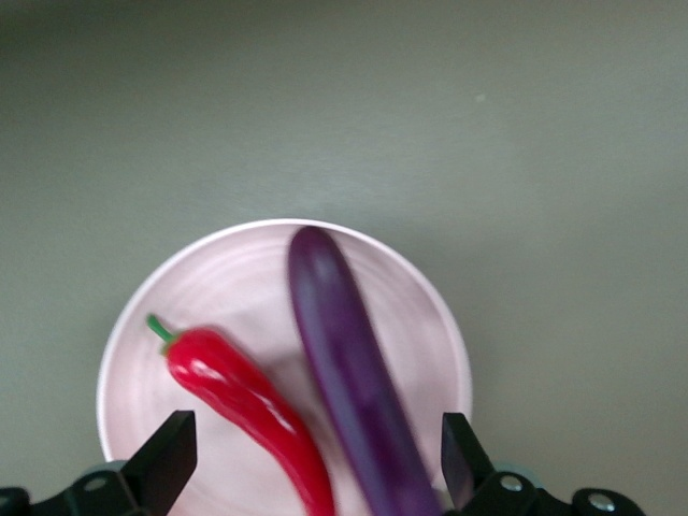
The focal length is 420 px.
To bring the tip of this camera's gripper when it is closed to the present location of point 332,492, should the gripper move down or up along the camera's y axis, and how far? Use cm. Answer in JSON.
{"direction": "down", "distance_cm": 6.9}

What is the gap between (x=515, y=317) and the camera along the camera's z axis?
0.863 feet

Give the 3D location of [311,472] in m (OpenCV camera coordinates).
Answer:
(-0.020, 0.115, 0.228)

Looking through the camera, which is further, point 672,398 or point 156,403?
point 672,398

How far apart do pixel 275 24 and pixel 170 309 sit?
7.00 inches

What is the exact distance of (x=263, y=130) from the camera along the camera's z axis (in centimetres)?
24.7

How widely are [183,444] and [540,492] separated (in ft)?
0.355

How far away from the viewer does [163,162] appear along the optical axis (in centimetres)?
24.2

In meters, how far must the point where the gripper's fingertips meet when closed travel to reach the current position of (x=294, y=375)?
0.086

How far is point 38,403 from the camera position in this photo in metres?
0.237

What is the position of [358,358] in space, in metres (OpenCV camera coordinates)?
(0.006, 0.048, 0.208)

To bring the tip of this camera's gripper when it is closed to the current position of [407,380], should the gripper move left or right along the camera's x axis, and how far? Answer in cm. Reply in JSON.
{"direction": "right", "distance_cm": 4.7}

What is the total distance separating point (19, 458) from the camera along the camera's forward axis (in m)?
0.236

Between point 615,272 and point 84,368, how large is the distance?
0.333 metres

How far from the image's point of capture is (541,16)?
261 millimetres

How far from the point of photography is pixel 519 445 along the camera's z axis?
0.868 feet

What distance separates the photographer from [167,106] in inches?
9.51

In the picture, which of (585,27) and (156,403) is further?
(585,27)

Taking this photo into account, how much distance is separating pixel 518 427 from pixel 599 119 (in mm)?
204

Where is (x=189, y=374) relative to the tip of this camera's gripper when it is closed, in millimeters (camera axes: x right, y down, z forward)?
(-73, -3, 54)

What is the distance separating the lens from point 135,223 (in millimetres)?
241

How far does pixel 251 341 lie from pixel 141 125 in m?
0.141

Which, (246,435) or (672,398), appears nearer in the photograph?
(246,435)

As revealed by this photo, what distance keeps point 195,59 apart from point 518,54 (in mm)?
199

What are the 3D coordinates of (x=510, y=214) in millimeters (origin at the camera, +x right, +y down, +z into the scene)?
(102, -30, 262)
